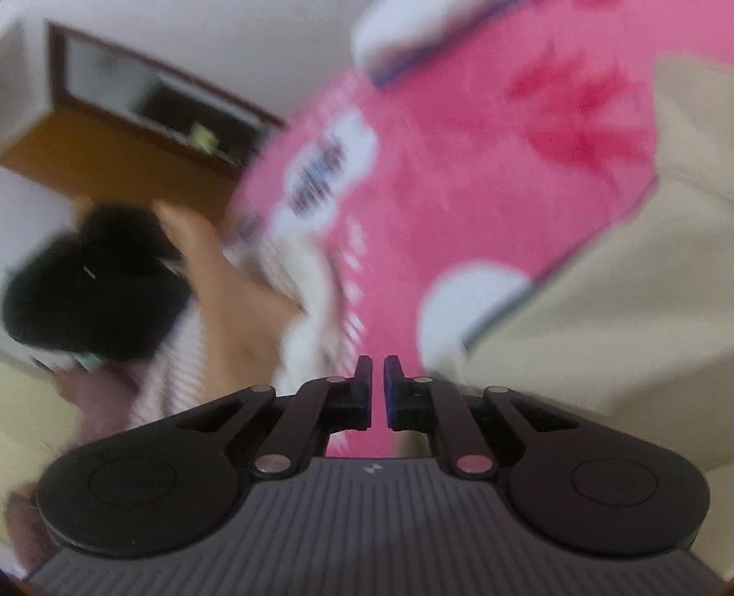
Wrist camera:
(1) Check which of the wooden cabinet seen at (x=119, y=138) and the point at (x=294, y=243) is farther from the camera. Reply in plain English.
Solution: My answer is the wooden cabinet seen at (x=119, y=138).
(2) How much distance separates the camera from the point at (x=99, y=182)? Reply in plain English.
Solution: I'd estimate 131.5cm.
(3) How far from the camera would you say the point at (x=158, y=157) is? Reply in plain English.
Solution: The point at (x=158, y=157) sits about 168.0cm away.
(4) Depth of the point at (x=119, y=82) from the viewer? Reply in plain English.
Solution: Roughly 160.0cm.
